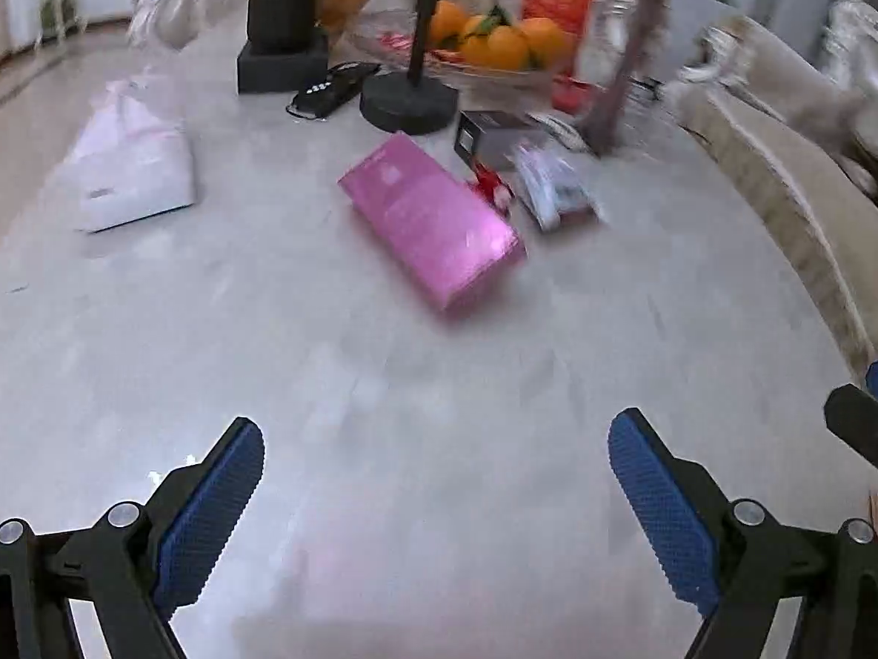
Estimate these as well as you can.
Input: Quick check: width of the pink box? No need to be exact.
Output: 6 cm.
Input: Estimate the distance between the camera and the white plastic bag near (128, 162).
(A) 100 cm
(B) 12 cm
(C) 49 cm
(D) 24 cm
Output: D
